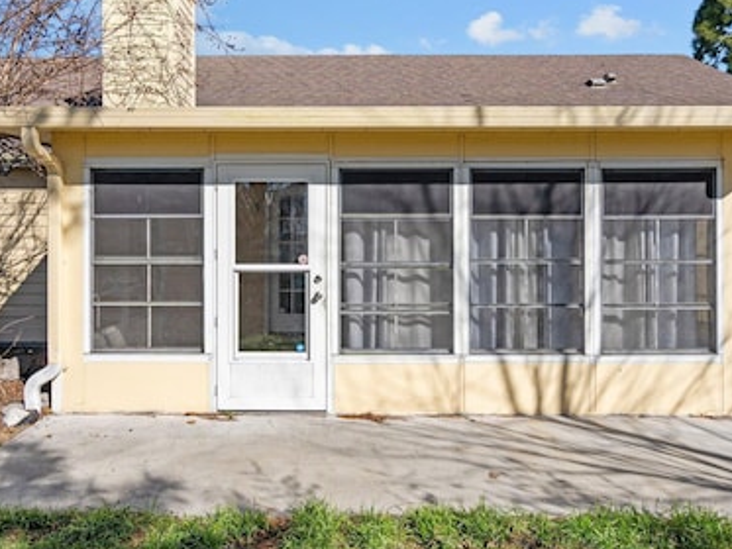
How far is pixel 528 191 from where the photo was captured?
5.38 meters

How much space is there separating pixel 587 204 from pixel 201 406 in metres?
3.65

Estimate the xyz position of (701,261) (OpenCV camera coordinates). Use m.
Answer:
(2.82, -0.12, 5.47)

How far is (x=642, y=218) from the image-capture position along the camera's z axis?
5.42 meters

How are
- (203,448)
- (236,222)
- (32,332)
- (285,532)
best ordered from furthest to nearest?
(32,332)
(236,222)
(203,448)
(285,532)

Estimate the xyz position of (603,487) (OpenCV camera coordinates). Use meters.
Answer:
(1.41, 1.27, 3.90)

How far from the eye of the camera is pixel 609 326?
5463 millimetres

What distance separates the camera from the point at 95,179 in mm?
5221

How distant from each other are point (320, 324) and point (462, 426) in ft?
4.59

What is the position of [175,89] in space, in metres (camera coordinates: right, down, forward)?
(-1.84, -1.79, 5.95)

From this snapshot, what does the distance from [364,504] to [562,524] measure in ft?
3.41

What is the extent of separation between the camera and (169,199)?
207 inches

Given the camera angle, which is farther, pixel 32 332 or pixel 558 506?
pixel 32 332

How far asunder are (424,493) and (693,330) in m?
3.09

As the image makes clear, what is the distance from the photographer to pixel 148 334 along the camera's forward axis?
5.32 meters

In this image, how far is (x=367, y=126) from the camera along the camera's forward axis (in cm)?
485

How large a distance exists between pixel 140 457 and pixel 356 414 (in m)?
1.80

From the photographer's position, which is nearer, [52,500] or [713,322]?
[52,500]

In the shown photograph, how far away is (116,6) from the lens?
5530 mm

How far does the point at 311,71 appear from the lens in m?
7.98

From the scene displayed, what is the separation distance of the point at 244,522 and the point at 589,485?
2079 millimetres

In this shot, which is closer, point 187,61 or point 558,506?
point 558,506

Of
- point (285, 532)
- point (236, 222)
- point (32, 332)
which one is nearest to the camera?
point (285, 532)
